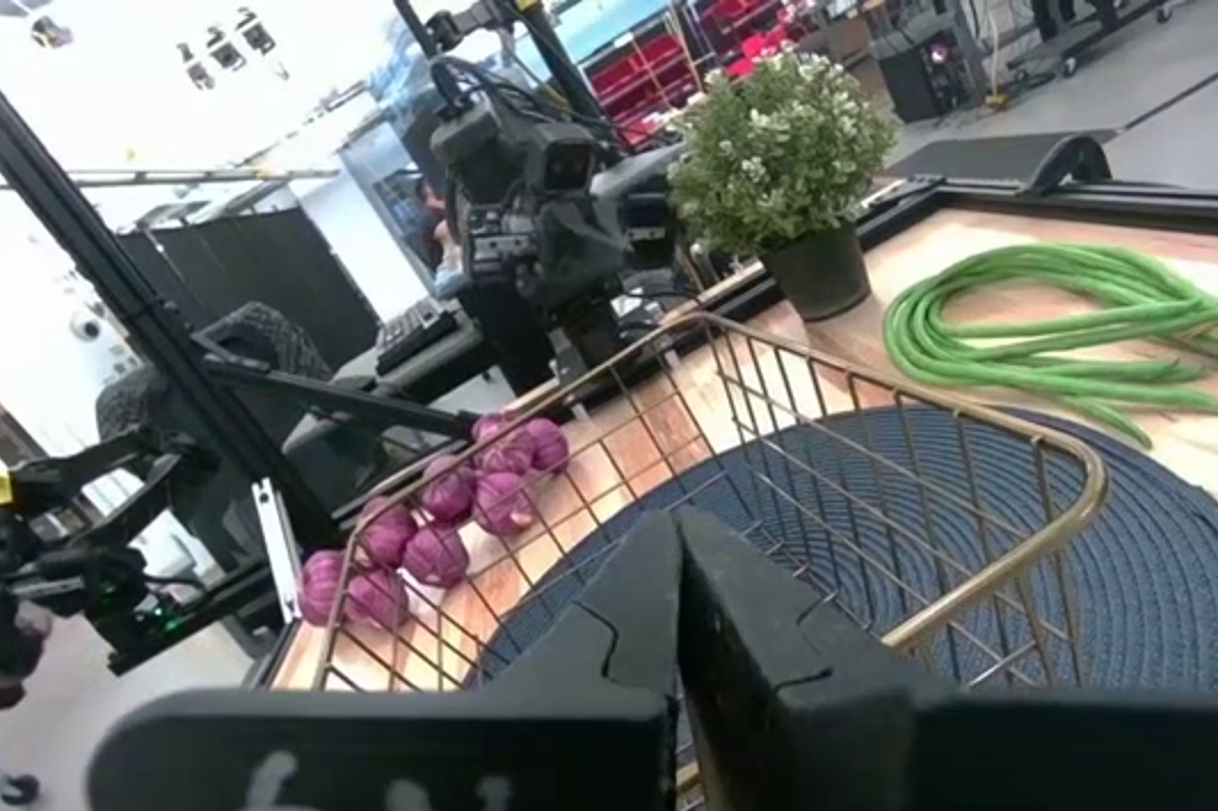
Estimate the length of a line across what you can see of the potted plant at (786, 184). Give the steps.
Actual size ≈ 15.5 cm
Edges: (734, 252), (860, 90)
Apparent size = √((860 - 734)² + (252 - 90)²) = 205 px
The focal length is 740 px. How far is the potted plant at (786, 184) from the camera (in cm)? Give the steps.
Depth = focal length × actual size / apparent size = 740 × 15.5 / 205 = 56.0 cm
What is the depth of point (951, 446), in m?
0.372
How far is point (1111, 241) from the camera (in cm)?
47.5
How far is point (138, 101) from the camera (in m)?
3.079
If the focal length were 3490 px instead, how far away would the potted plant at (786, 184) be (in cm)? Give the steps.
Depth = focal length × actual size / apparent size = 3490 × 15.5 / 205 = 263.9 cm
